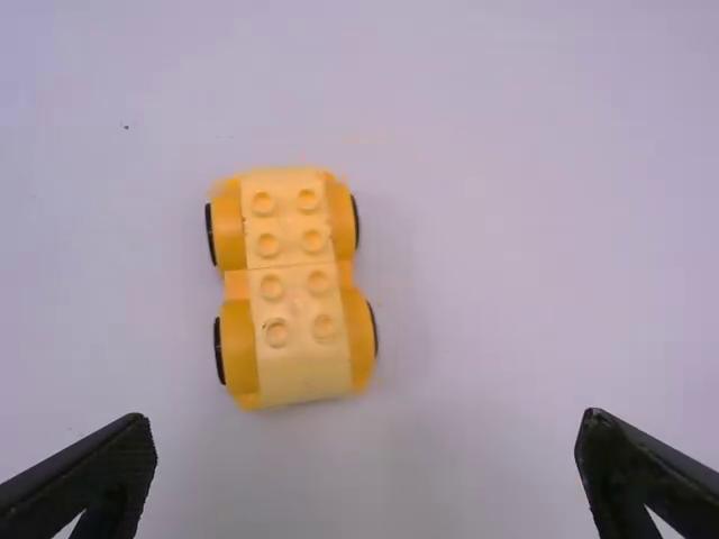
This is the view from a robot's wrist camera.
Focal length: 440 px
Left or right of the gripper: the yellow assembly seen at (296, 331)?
Left

